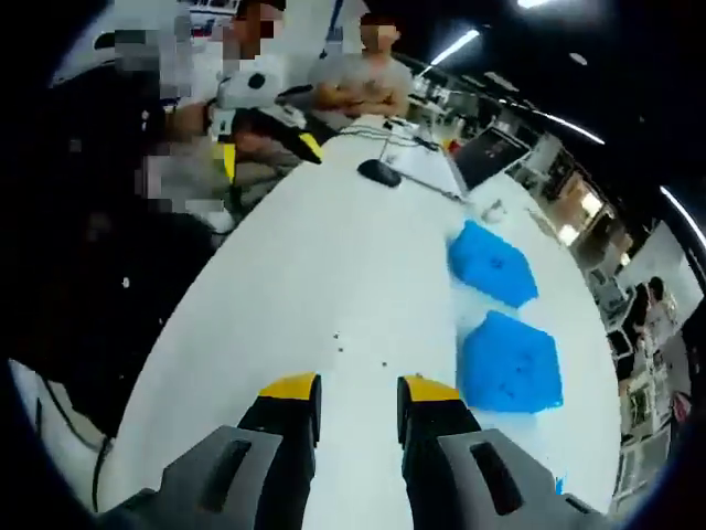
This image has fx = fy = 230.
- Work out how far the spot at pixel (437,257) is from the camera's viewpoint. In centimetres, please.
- 41.3 cm
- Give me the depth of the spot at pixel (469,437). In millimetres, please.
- 54 mm
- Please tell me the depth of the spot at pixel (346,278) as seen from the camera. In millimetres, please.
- 314 mm
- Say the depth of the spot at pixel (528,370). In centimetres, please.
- 25.0 cm
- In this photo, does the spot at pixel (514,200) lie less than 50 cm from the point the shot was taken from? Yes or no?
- No
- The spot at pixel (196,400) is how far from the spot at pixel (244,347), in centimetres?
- 7.8 cm
